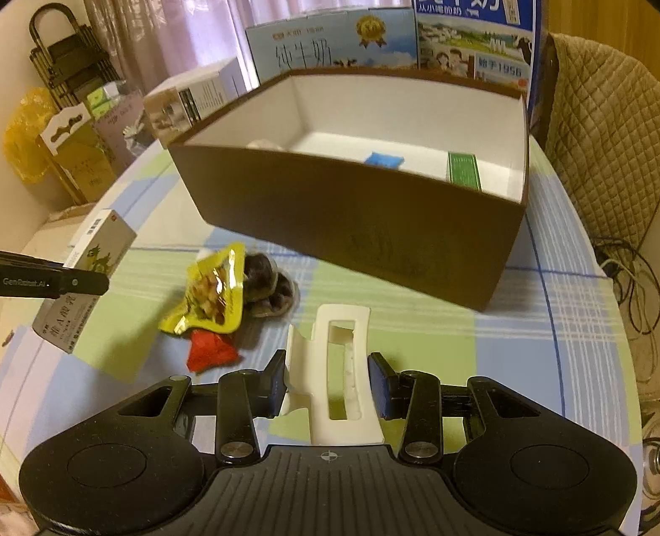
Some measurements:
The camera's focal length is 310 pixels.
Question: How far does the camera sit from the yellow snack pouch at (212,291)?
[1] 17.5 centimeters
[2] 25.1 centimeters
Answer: [2] 25.1 centimeters

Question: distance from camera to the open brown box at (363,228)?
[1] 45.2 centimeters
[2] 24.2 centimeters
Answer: [2] 24.2 centimeters

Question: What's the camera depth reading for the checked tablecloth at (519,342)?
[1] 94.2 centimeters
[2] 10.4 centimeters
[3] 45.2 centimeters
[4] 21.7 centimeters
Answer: [4] 21.7 centimeters

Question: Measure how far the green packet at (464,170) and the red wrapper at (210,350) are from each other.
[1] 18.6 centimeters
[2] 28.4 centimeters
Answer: [2] 28.4 centimeters

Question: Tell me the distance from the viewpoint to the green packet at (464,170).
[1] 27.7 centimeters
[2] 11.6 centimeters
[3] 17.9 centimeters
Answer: [1] 27.7 centimeters

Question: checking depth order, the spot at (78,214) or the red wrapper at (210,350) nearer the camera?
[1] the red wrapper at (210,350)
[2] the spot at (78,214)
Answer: [1] the red wrapper at (210,350)

